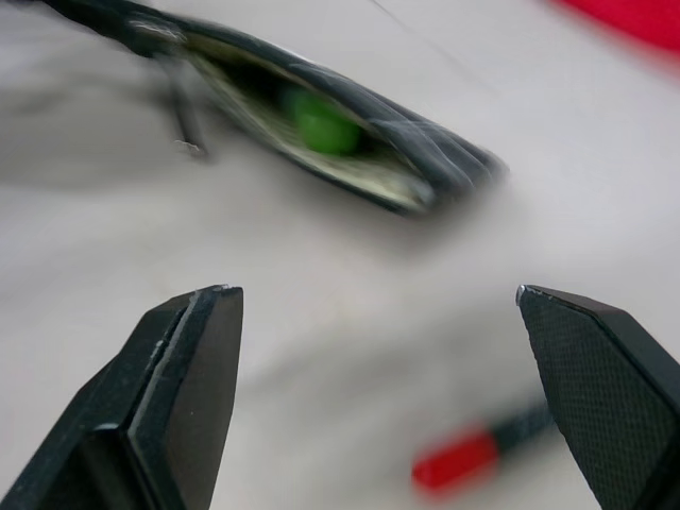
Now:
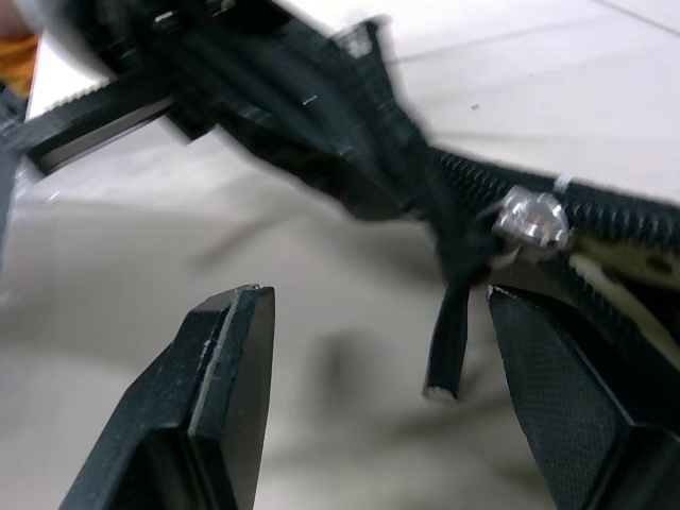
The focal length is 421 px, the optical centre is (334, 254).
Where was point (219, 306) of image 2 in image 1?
on the gripper
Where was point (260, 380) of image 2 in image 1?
on the gripper
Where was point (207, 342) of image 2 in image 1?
on the gripper
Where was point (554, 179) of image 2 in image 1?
moved
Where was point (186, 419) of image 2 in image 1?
on the gripper
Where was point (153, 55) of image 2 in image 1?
out of view
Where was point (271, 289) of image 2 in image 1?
on the gripper
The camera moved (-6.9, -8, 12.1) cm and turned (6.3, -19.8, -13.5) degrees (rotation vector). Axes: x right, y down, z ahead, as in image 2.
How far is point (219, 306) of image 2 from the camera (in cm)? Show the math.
Same point in image 1: it moves with the camera, so can't triangulate
Depth by eye ≈ 7.6 cm
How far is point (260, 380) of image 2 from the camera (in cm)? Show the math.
Same point in image 1: it moves with the camera, so can't triangulate
Depth by eye ≈ 7.7 cm
